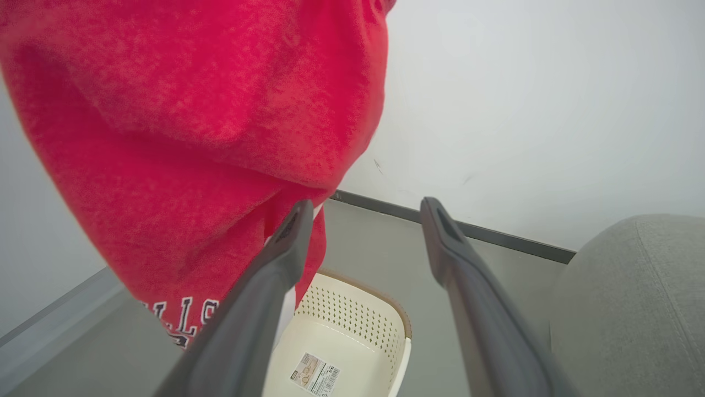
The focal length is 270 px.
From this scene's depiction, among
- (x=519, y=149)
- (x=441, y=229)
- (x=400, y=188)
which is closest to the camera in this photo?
(x=441, y=229)

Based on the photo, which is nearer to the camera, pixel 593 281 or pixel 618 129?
pixel 593 281

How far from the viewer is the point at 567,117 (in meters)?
0.578

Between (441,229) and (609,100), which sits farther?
(609,100)

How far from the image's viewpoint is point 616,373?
284 mm

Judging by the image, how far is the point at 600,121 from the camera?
553mm

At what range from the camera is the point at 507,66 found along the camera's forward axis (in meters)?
0.583

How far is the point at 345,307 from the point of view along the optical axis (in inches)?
23.38

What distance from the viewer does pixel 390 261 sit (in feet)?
2.737

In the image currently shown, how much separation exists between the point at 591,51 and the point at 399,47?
15.71 inches

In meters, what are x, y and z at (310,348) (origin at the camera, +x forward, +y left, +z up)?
(0.614, 0.097, -0.294)

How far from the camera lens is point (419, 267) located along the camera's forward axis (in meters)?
0.808

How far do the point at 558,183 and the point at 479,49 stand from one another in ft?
1.228

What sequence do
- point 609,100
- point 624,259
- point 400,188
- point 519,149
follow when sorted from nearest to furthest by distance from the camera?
point 624,259, point 609,100, point 519,149, point 400,188

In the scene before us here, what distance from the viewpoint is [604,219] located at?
25.55 inches

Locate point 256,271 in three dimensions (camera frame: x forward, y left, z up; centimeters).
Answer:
(7.9, 2.8, -1.5)

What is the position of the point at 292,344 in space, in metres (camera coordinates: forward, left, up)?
(0.620, 0.139, -0.289)

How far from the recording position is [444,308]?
2.268 feet

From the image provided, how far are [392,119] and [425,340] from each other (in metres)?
0.587

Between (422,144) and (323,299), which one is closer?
(323,299)

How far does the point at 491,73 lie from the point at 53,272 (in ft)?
3.433

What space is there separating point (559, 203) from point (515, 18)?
17.54 inches

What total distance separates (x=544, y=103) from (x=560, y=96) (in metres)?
0.030
